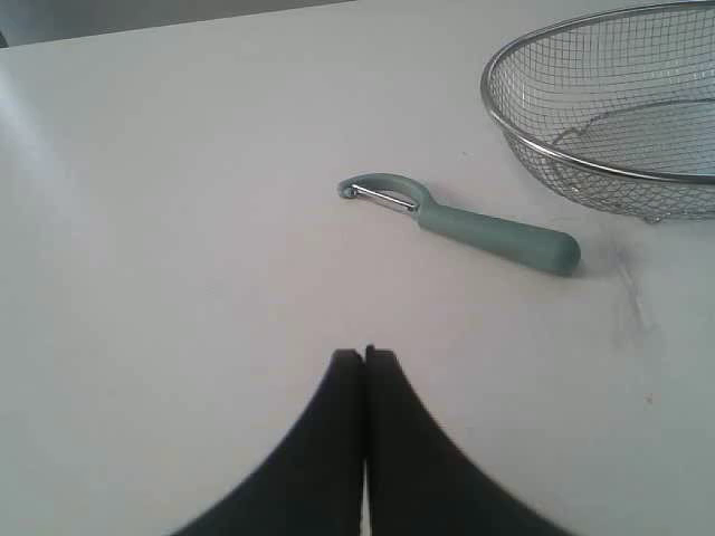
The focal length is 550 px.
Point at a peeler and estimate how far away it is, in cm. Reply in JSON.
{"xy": [469, 223], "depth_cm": 32.5}
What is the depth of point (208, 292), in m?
0.322
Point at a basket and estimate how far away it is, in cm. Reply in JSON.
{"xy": [525, 146], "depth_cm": 35.0}
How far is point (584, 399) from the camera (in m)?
0.251
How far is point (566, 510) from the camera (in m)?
0.215
